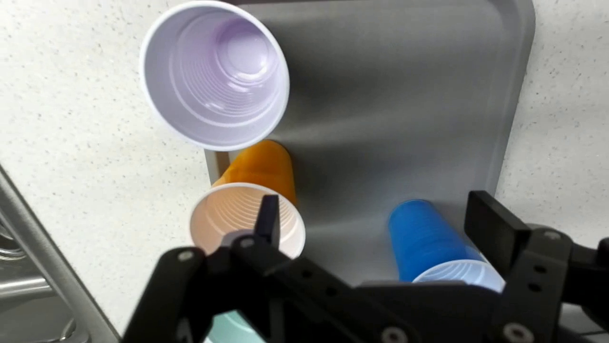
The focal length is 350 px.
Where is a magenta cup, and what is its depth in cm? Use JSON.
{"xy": [214, 76], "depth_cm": 30.7}
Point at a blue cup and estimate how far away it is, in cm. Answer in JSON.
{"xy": [423, 238], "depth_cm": 32.8}
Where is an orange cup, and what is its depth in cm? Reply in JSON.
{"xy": [266, 164], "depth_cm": 30.4}
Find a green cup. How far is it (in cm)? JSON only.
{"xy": [233, 328], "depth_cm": 36.2}
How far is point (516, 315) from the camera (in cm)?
7.4
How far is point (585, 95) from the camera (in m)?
0.342
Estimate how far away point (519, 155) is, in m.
0.373
